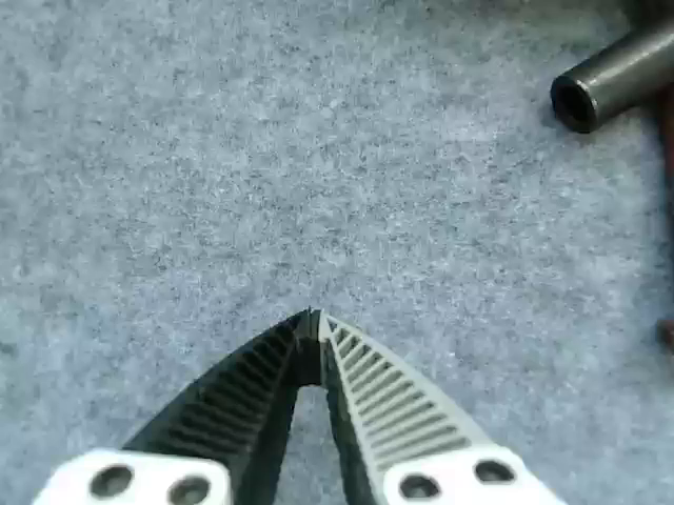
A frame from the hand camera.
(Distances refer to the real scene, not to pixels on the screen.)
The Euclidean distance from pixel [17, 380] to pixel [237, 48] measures 10.9 centimetres.
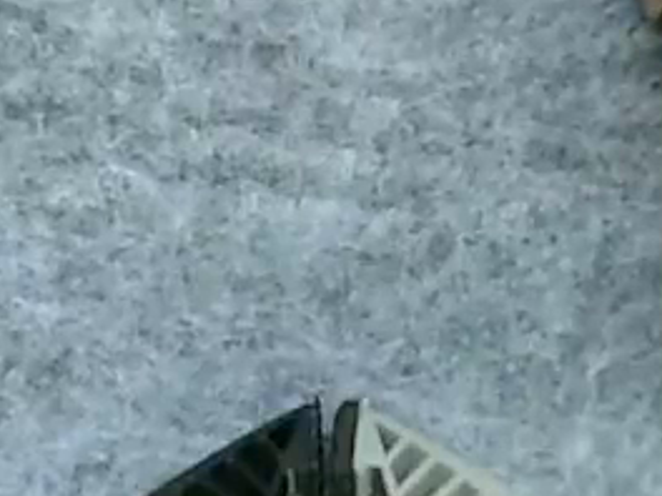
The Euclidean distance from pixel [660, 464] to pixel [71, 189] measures 6.5 centimetres.
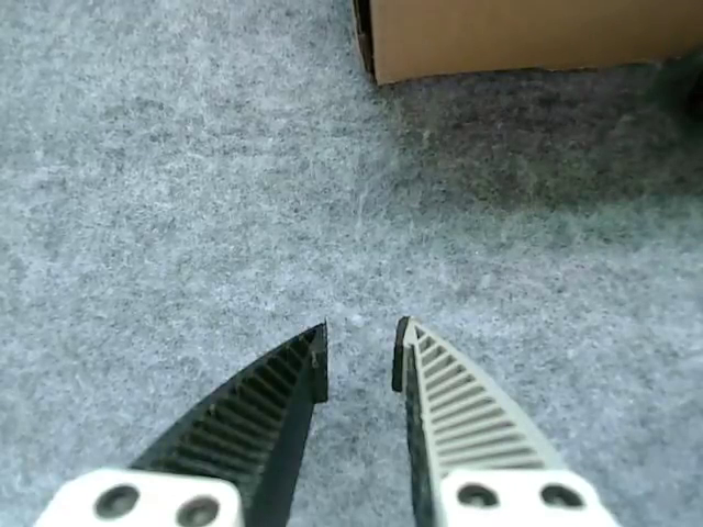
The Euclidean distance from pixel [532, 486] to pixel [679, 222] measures 9.7 centimetres.
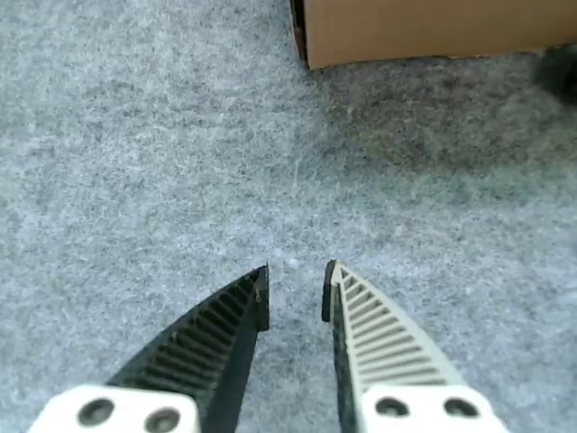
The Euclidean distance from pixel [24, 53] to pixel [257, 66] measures 8.4 centimetres.
